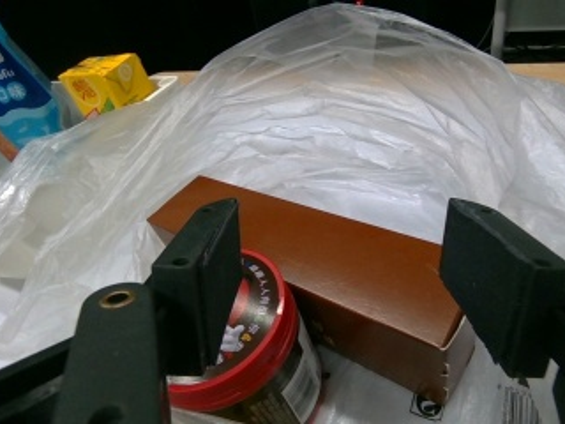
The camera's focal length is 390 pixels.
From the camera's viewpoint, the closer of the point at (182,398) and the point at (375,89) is the point at (182,398).
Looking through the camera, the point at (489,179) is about 18 centimeters away.
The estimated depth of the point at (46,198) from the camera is 24 centimeters.
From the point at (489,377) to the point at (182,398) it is 13 centimeters.
